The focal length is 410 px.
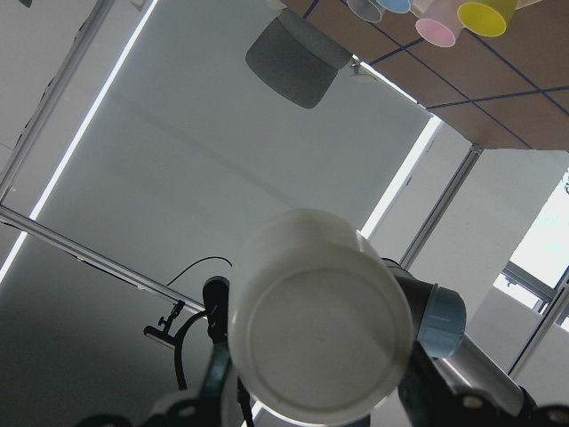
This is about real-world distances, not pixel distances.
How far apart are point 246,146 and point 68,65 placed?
1.323 metres

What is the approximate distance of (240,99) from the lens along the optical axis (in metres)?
2.339

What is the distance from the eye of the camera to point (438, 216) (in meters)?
1.369

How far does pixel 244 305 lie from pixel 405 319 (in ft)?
0.164

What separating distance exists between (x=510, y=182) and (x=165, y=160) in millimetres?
2092

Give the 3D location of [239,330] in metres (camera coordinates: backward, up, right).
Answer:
(-0.125, -0.035, -0.014)

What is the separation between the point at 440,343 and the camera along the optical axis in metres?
0.411

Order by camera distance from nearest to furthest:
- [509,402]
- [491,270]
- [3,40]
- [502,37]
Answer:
1. [509,402]
2. [502,37]
3. [3,40]
4. [491,270]

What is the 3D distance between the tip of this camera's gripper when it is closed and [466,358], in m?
0.457

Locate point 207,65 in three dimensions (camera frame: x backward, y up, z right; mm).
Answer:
(-2293, 821, -436)

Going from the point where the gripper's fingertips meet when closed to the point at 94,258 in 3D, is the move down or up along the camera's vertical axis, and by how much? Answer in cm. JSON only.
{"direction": "down", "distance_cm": 8.3}

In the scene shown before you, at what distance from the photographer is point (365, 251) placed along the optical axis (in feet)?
0.426

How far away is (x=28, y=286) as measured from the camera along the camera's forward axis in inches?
94.11

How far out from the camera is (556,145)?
1.049 meters

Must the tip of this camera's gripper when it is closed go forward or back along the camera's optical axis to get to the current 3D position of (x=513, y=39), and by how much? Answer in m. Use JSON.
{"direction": "forward", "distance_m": 0.597}

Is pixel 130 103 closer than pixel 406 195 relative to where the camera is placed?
Yes

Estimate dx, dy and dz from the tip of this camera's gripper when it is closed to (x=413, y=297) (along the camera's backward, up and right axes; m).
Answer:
(-0.255, -0.027, 0.116)

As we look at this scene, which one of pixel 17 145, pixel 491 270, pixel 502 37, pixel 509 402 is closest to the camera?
pixel 509 402

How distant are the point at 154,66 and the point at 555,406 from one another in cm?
245.7

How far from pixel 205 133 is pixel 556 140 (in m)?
1.765

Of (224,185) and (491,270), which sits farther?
(491,270)

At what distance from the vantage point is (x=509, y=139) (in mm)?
1175

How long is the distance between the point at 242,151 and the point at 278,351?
7.593 feet

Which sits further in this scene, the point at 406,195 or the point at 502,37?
the point at 406,195

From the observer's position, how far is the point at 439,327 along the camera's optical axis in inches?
16.02

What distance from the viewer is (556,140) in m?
1.024

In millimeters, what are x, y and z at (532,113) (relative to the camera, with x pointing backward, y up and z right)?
(-970, 236, 579)
